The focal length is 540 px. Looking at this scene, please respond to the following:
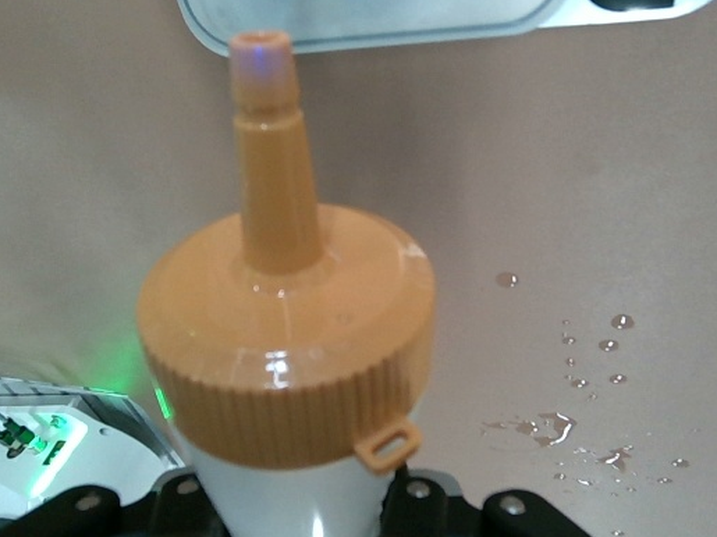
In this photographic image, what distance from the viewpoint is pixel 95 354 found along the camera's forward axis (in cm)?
49.5

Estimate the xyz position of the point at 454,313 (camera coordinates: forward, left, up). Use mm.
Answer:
(351, -62, -29)

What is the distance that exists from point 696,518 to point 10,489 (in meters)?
0.64

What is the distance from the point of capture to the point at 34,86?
29.4 cm

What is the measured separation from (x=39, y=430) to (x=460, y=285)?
1.631ft

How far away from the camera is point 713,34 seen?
0.676 feet

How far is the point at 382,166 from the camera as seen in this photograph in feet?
0.93

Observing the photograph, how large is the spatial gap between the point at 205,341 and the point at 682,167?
24.9cm

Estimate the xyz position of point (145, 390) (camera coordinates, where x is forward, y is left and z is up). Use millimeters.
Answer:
(526, 208, -119)

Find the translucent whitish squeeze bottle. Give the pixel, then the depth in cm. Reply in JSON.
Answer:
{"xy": [284, 358], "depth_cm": 7.4}

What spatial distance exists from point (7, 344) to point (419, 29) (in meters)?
0.51

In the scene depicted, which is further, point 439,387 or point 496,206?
point 439,387

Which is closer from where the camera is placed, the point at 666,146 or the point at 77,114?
the point at 666,146

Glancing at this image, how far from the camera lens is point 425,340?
82 millimetres

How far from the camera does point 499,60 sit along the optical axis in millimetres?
231

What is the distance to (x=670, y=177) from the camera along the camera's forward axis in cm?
25.2

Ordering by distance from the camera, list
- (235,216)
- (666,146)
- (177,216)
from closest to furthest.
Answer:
(235,216) < (666,146) < (177,216)

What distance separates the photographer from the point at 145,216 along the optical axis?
350 mm
